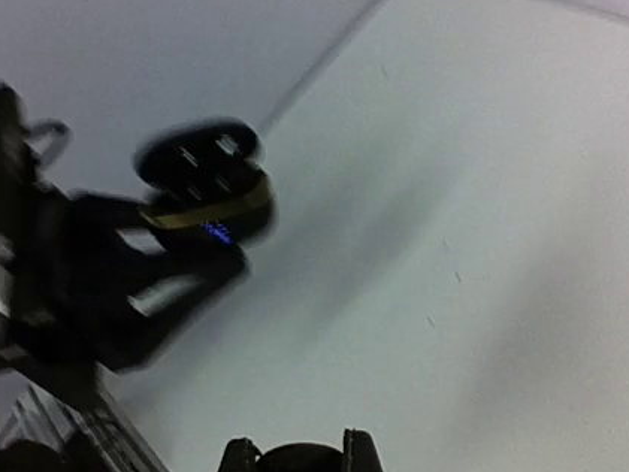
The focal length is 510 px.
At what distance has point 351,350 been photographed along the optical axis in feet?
1.51

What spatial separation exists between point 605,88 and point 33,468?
2.198 feet

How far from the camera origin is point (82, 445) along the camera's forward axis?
0.50 m

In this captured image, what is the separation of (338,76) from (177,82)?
219mm

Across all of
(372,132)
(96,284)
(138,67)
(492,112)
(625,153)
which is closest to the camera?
(96,284)

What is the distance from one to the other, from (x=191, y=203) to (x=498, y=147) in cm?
38.8

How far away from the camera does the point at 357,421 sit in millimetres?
427

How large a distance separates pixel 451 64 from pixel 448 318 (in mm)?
313

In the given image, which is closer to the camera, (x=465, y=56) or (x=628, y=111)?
(x=628, y=111)

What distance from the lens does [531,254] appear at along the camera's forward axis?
1.427 ft

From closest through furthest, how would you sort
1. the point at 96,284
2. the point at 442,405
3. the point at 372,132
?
the point at 96,284
the point at 442,405
the point at 372,132

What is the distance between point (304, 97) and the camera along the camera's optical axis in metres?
0.65

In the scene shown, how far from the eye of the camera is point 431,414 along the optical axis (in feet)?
1.33

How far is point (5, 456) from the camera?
0.37m

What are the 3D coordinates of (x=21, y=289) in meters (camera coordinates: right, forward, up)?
(-0.127, 0.199, -0.025)

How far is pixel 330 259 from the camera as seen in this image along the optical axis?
51.7cm

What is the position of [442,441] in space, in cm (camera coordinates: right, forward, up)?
(10.5, 39.0, -16.9)

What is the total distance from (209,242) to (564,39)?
52.1 cm

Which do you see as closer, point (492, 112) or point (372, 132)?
point (492, 112)

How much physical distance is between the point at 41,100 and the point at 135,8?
13.0 centimetres

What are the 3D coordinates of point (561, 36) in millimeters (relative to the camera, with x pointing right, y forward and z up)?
(296, 533, 233)

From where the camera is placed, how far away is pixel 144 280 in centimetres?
20.7

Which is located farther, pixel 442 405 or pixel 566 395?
pixel 442 405
